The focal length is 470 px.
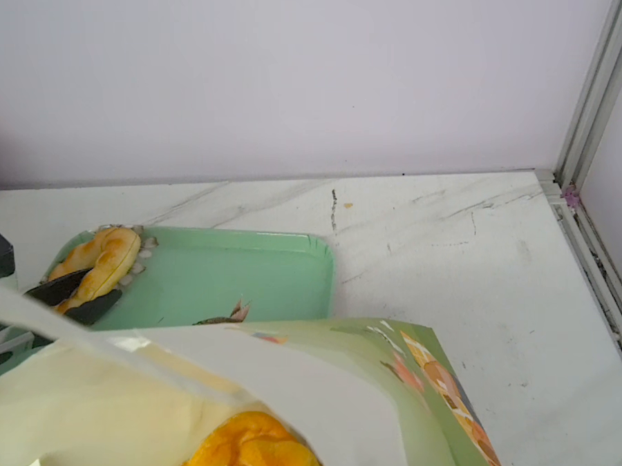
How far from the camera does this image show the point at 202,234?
1.823 ft

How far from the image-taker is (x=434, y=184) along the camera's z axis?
60.5 cm

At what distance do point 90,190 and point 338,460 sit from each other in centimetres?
65.1

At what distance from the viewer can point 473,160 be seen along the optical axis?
63.0cm

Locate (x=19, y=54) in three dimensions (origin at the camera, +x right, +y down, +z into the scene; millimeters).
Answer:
(-323, -187, 567)

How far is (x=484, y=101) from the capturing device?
0.57m

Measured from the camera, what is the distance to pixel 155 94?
0.59 meters

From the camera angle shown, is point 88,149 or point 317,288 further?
point 88,149

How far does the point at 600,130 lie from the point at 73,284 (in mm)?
629

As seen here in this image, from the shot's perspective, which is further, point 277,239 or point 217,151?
point 217,151

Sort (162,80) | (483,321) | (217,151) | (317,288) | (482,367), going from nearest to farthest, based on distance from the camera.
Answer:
(482,367) → (483,321) → (317,288) → (162,80) → (217,151)

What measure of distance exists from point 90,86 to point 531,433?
0.59 m

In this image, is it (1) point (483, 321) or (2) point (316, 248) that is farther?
(2) point (316, 248)

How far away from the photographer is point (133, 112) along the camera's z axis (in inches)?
23.88

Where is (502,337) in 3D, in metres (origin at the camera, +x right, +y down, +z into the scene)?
(0.194, 0.099, 0.444)

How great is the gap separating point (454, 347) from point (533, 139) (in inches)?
12.63

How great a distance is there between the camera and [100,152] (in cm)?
64.7

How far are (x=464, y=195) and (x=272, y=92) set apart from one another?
0.27 metres

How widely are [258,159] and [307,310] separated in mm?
241

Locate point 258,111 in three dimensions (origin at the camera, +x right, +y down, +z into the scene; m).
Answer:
(-0.062, -0.142, 0.598)

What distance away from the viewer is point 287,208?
593 millimetres

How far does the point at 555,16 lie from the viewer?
50.4cm

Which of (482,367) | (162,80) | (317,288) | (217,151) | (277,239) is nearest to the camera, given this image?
(482,367)
